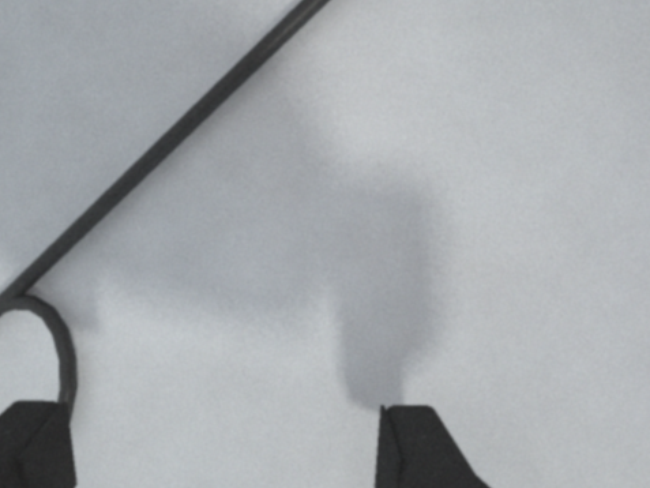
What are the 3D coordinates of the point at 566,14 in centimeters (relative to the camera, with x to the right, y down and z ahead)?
(4.9, -4.7, 11.5)

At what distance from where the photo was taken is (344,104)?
0.408 feet

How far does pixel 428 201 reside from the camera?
0.119 m

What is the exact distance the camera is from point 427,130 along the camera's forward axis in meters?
0.120

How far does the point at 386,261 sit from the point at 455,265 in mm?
15

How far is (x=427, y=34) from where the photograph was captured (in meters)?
0.121

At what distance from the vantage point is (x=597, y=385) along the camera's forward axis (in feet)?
0.361

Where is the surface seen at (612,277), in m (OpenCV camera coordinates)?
(0.058, 0.007, 0.110)

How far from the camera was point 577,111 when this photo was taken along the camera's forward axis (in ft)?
0.372

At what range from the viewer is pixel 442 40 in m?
0.120

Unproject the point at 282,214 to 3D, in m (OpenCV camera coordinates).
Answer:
(-0.010, -0.007, 0.126)

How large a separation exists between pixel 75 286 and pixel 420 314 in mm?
89

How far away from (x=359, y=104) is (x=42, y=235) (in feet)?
0.295

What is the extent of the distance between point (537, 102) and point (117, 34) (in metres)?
0.103

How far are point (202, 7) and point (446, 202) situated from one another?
0.250ft

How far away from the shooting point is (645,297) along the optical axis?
10.9cm

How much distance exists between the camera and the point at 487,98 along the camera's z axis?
0.117 metres

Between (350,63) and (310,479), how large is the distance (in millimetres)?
96
